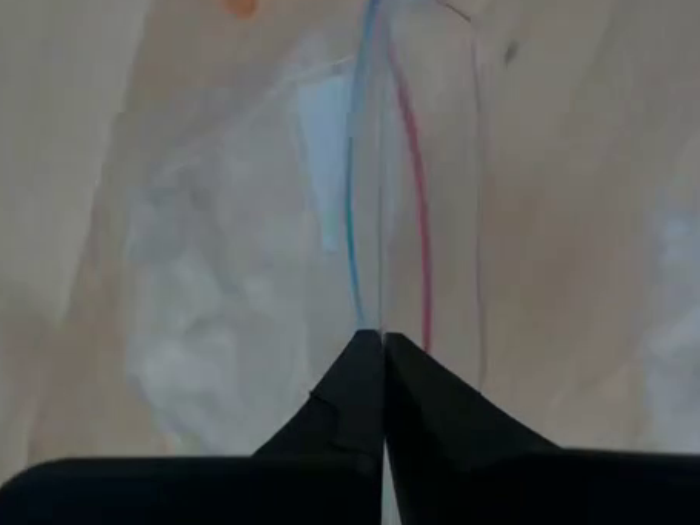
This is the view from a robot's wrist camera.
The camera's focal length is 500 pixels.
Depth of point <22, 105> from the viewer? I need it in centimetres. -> Approx. 21.5 cm.
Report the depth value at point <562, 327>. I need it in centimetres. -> Approx. 19.9 cm.
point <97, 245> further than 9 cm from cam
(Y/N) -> Y.
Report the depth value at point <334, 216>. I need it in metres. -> Approx. 0.204 m.
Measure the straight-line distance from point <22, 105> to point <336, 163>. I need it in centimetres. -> Approx. 14.5 cm.
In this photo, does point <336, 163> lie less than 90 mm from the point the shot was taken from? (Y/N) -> N.
